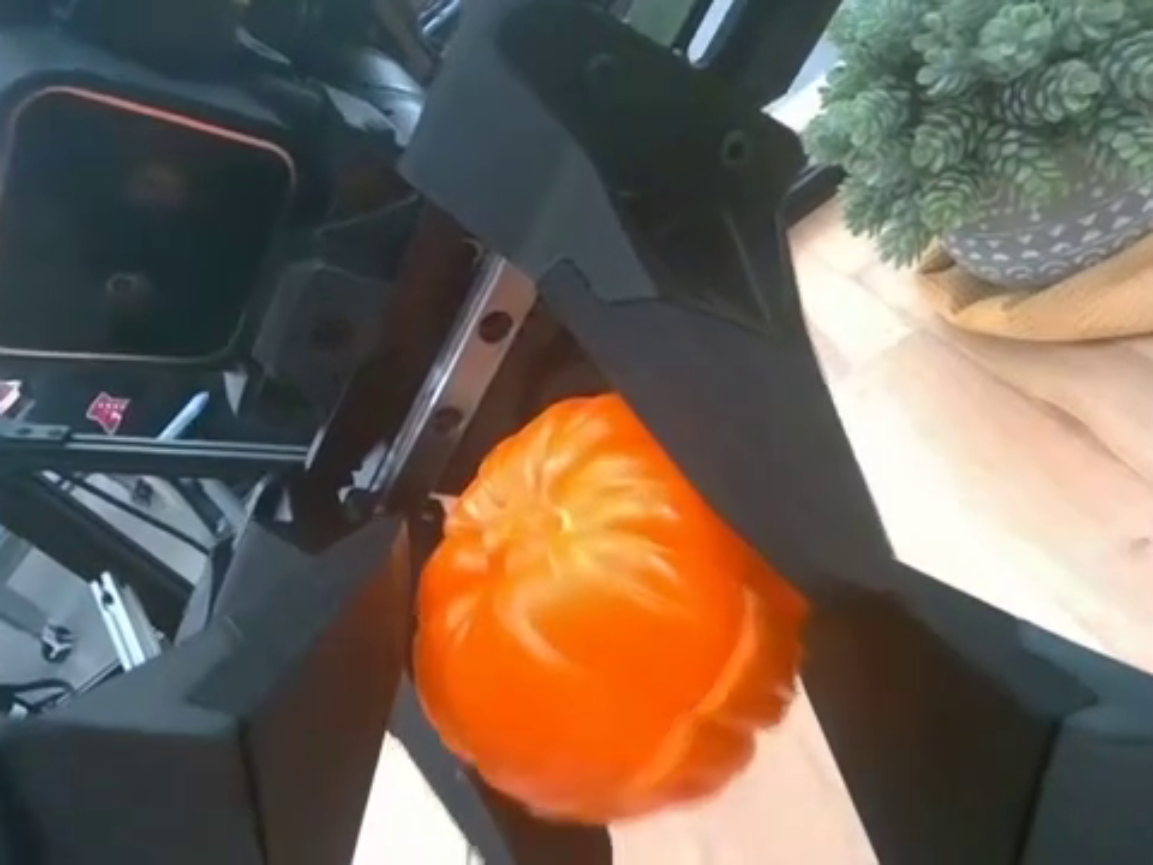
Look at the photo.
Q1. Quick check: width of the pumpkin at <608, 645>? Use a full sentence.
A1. The pumpkin at <608, 645> has a width of 51 millimetres.

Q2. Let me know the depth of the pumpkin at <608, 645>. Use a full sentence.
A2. The pumpkin at <608, 645> has a depth from the camera of 89 millimetres.

